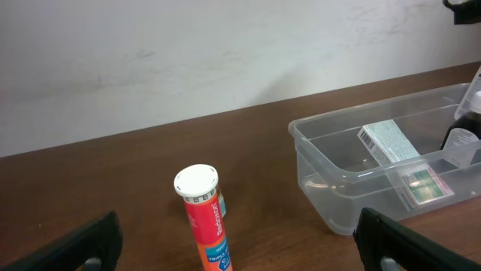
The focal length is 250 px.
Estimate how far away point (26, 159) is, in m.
0.539
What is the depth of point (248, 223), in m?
0.317
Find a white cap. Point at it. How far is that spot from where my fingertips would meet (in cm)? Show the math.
Where the fingertips would meet: pixel (238, 222), depth ~ 9.5 cm
White cap: pixel (196, 180), depth ~ 18.5 cm
Ahead = object depth - fingertip depth = 18.5 - 9.5 = 9.0 cm
Right of the fingertips ~ -3.3 cm
Down from the fingertips ~ 0.0 cm
Total distance = sqrt(ahead**2 + right**2 + down**2) = sqrt(9.0**2 + (-3.3)**2 + 0.0**2) = 9.6 cm
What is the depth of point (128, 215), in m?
0.353
